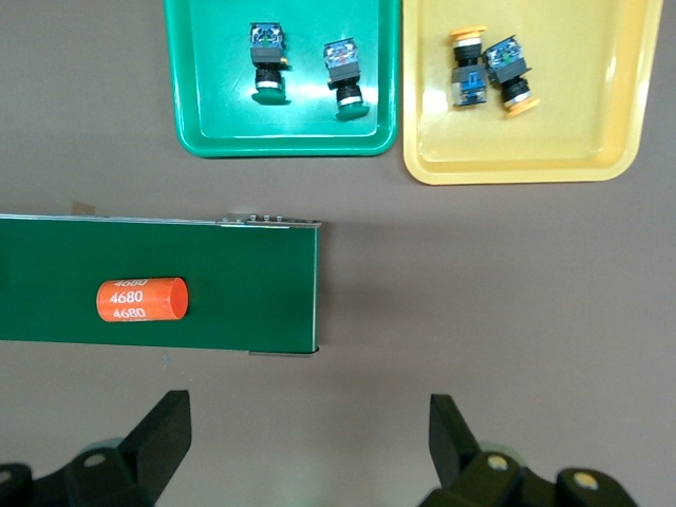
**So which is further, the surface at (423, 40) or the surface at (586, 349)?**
surface at (586, 349)

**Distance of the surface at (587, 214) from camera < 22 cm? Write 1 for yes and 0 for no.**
0

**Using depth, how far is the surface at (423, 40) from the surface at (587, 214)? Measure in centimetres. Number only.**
29.1

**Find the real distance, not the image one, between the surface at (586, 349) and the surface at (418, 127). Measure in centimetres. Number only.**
37.6

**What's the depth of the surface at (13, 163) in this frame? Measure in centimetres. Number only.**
50.3

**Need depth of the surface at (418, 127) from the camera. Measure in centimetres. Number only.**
47.3

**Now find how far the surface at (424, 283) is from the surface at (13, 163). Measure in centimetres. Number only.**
53.8

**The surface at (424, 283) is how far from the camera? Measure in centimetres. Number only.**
53.1

